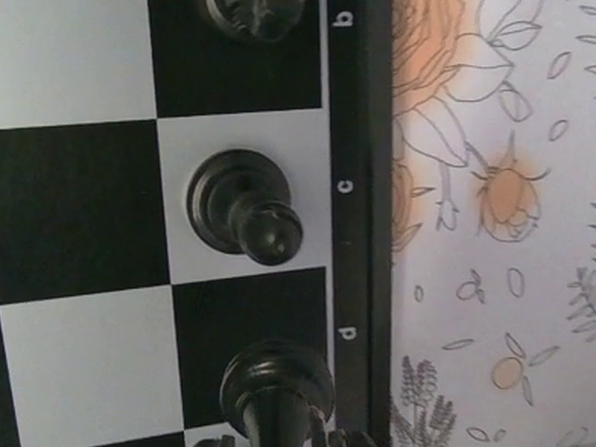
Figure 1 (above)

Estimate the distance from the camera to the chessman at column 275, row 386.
111 millimetres.
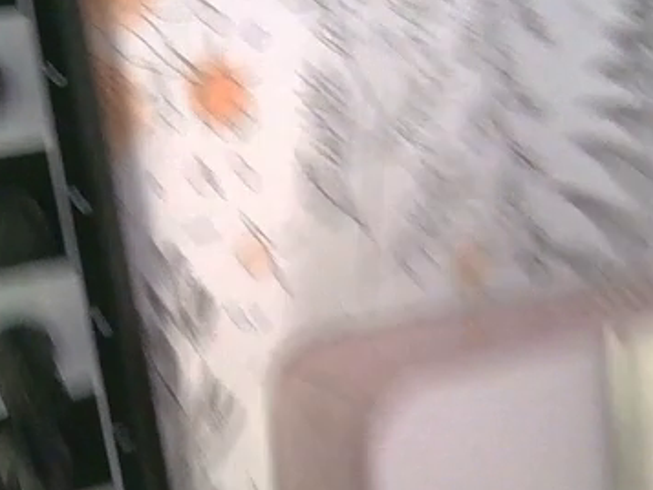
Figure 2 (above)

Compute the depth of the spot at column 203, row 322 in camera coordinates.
229 millimetres.
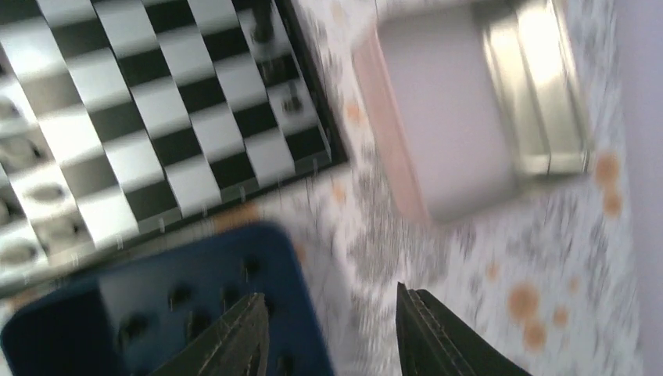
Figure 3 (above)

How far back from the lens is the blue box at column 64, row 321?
253 millimetres.
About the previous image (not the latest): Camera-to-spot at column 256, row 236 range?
235 millimetres.
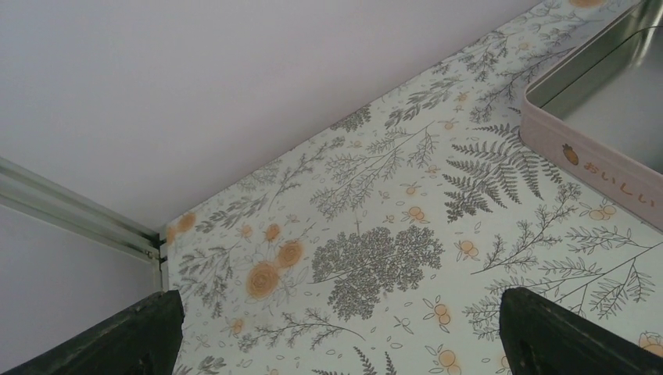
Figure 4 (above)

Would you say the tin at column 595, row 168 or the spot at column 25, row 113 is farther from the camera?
The spot at column 25, row 113.
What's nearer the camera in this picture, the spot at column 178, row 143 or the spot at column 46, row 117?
The spot at column 46, row 117.
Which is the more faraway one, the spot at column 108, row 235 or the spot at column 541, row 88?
The spot at column 108, row 235.
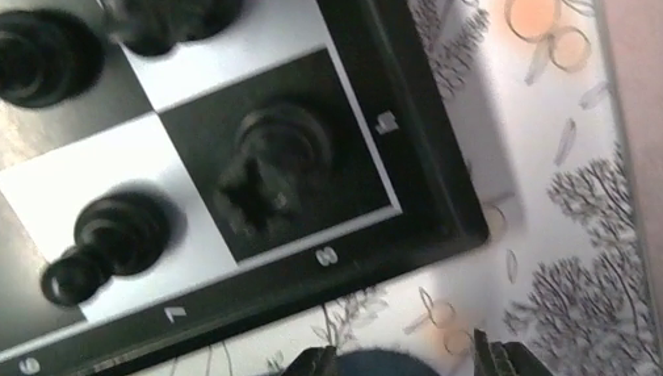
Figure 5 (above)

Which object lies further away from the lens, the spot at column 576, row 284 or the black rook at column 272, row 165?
The spot at column 576, row 284.
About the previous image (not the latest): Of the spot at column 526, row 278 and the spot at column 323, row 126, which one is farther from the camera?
The spot at column 323, row 126.
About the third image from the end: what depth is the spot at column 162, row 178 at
255 millimetres.
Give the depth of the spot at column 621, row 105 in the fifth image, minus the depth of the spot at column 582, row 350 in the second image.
-195 millimetres.
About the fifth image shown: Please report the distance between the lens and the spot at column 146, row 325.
116 millimetres.
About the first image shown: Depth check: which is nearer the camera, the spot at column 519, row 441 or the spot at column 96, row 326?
The spot at column 96, row 326.
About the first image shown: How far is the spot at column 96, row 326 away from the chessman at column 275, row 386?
37 millimetres.
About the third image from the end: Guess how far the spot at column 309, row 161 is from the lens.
281 millimetres.
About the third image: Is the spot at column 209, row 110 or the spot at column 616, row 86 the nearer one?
The spot at column 209, row 110.
